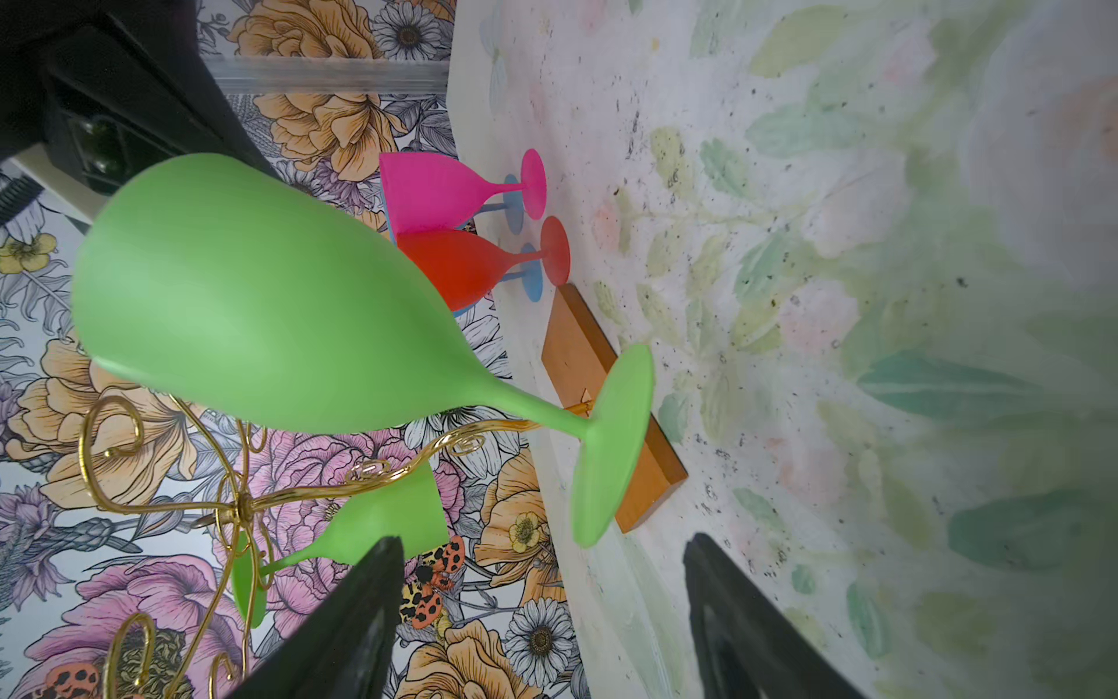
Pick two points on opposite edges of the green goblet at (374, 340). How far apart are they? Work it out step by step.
True span ≈ 17.0 cm
Opposite edges: (88, 235), (643, 439)
Apparent span = √((643 − 88)² + (439 − 235)²) = 591 px
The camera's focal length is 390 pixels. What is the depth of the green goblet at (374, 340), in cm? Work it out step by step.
Distance = focal length × true span / apparent span = 390 × 17.0 / 591 = 11.2 cm
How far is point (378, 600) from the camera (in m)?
0.078
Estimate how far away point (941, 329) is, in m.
0.149
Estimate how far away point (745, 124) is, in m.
0.205
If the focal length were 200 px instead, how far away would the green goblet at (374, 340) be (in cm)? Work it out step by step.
Distance = focal length × true span / apparent span = 200 × 17.0 / 591 = 5.8 cm
